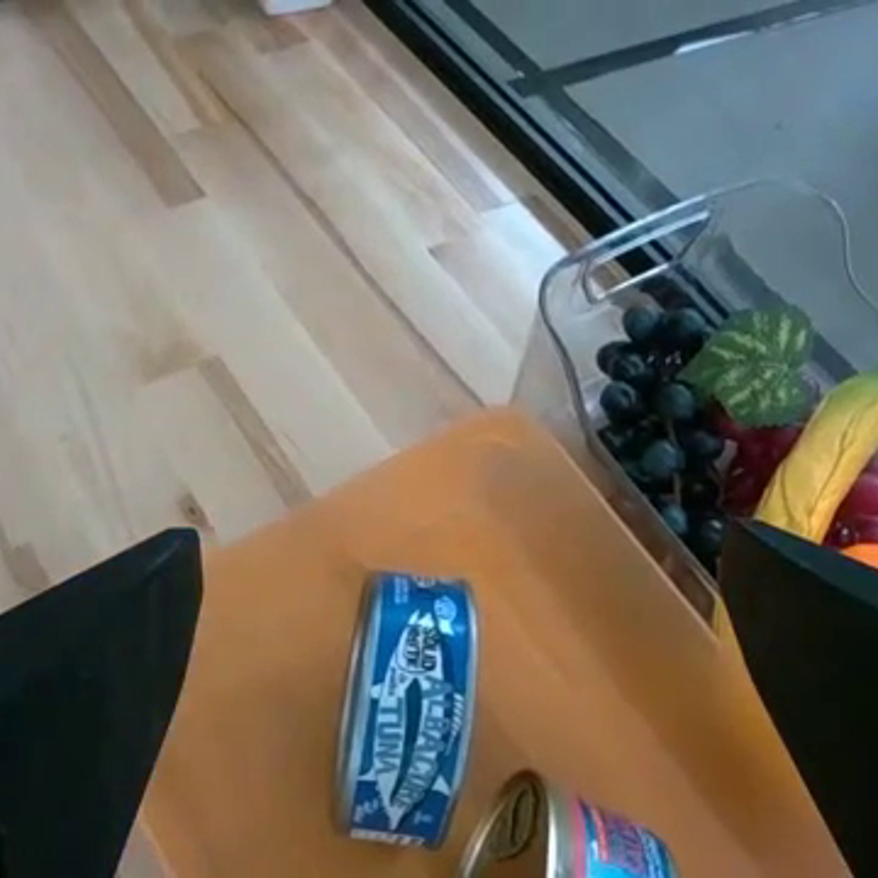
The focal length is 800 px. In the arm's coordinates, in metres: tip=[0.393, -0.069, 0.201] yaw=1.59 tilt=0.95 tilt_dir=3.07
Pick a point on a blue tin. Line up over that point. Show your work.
Blue tin: pixel (406, 718)
Spot straight below the gripper: (388, 761)
Offset right in the picture ≈ 0.005 m
Offset up in the picture ≈ 0.011 m
Picture right, in the arm's axes = (cos(yaw), sin(yaw)) = (cos(1.59), sin(1.59)) = (-0.019, 1.000)
Picture up, in the arm's axes = (-sin(yaw), cos(yaw)) = (-1.000, -0.019)
Move = offset right × picture right + offset up × picture up = 0.005 × (-0.019, 1.000) + 0.011 × (-1.000, -0.019) = (-0.011, 0.005) m
Goal = tip + move = (0.393, -0.069) + (-0.011, 0.005) = (0.382, -0.064) m
Length of the move = √((-0.011)² + 0.005²) = 0.012 m
Lined up already (within 0.02 m)? 0.012 < 0.02, so yes
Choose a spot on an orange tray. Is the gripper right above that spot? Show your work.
Orange tray: pixel (618, 708)
Spot straight below the gripper: (388, 761)
Offset right in the picture ≈ 0.101 m
Offset up in the picture ≈ 0.038 m
Picture right, in the arm's axes = (cos(yaw), sin(yaw)) = (cos(1.59), sin(1.59)) = (-0.019, 1.000)
Picture up, in the arm's axes = (-sin(yaw), cos(yaw)) = (-1.000, -0.019)
Move = offset right × picture right + offset up × picture up = 0.101 × (-0.019, 1.000) + 0.038 × (-1.000, -0.019) = (-0.040, 0.100) m
Goal = tip + move = (0.393, -0.069) + (-0.040, 0.100) = (0.353, 0.031) m
Length of the move = √((-0.040)² + 0.100²) = 0.108 m
Lined up (within 0.02 m)? 0.108 ≥ 0.02, so no
